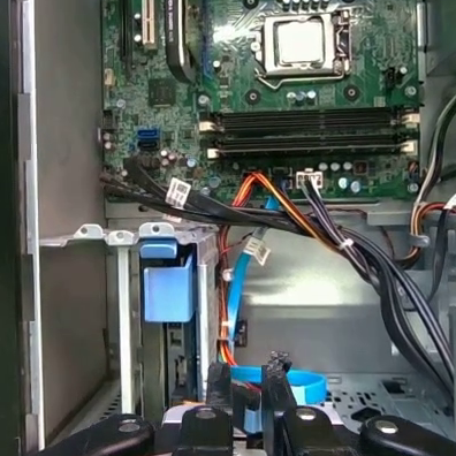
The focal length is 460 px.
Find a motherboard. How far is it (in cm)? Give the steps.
Pixel: (260, 52)
Edges: (104, 62), (417, 62)
Size in pixels = 417 − 104 = 313 px
Physical size ≈ 24.5 cm
Distance from the camera = focal length × physical size / size in pixels = 460 × 24.5 / 313 = 36.0 cm
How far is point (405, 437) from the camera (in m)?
0.102
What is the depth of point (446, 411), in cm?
23.4
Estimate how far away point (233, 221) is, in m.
0.302
